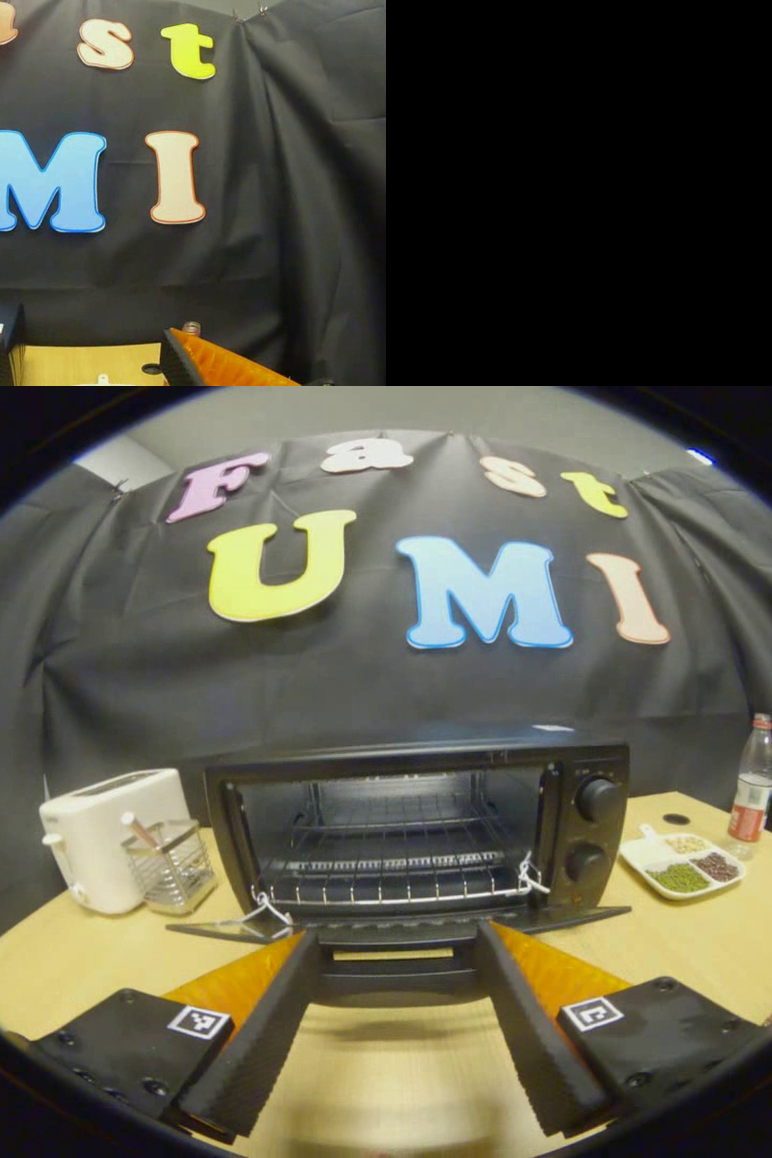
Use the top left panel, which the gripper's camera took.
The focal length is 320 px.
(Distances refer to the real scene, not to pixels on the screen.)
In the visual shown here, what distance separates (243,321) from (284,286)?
0.588ft

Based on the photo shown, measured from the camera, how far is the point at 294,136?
0.982 m

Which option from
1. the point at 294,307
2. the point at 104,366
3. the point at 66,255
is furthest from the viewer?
the point at 294,307

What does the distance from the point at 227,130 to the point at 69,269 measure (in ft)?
2.169

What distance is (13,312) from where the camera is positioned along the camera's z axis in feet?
1.470

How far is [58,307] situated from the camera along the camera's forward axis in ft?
2.142

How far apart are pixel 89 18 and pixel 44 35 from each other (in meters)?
0.181

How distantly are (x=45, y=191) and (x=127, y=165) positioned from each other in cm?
22.7

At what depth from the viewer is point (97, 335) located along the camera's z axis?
68.1 centimetres

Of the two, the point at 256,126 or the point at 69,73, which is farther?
the point at 256,126

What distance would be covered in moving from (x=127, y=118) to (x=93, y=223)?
13.61 inches

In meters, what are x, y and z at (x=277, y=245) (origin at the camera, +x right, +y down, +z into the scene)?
(0.287, 0.185, 0.980)

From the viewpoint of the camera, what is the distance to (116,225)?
0.754 metres

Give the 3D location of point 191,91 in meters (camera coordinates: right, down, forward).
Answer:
(0.013, -0.359, 0.942)

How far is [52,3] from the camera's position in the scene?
0.798 m

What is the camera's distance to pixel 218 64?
40.71 inches

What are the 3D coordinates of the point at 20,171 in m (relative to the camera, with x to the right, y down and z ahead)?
(-0.416, -0.067, 0.667)

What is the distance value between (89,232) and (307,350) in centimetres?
77.3

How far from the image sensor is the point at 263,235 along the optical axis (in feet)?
3.096

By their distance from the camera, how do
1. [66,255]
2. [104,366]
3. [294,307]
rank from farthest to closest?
[294,307] → [66,255] → [104,366]

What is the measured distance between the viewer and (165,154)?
2.783ft

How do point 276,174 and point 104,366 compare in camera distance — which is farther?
point 276,174
